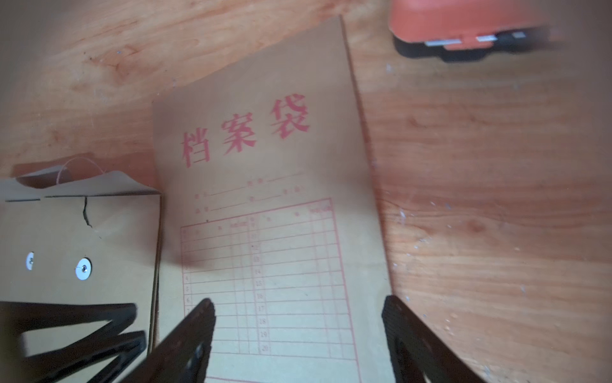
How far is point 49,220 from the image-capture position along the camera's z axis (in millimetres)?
323

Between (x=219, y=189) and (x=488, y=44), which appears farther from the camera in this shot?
(x=219, y=189)

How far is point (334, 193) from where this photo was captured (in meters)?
0.18

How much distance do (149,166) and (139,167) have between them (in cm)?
1.6

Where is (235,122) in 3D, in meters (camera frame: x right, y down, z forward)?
(-0.068, -0.063, 0.228)

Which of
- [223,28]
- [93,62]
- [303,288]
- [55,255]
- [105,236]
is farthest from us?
[93,62]

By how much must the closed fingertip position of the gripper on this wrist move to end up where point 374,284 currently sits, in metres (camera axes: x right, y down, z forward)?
(0.058, 0.020, 0.072)

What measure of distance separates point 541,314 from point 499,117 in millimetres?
121

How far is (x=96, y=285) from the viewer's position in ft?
0.90

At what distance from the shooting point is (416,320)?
7.6cm

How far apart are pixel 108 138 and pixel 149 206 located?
0.13 meters

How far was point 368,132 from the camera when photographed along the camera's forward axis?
7.10 inches

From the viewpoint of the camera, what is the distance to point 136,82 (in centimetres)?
29.1

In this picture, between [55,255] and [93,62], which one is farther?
[93,62]

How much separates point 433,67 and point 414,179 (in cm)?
8.4

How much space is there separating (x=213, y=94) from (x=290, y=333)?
24.0cm

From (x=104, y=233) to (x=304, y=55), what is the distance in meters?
0.32

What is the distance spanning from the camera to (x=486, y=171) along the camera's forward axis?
0.492ft

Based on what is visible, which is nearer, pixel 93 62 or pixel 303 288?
pixel 303 288

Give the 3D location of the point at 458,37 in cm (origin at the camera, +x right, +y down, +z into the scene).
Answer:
(10.3, -8.9, 13.8)

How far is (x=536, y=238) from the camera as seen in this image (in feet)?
0.45

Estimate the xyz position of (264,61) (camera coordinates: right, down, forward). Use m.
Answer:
(-0.036, -0.122, 0.223)

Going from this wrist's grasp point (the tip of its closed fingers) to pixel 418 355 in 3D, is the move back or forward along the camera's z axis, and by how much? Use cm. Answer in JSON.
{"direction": "back", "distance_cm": 2.4}

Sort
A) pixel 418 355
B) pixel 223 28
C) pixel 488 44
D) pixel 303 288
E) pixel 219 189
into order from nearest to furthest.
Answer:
pixel 418 355 < pixel 488 44 < pixel 303 288 < pixel 219 189 < pixel 223 28

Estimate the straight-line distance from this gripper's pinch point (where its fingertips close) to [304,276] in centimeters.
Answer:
9.4

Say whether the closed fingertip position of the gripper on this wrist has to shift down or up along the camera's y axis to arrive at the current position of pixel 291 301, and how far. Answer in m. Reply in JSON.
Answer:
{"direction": "down", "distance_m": 0.043}

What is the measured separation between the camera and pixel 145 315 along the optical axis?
242 millimetres
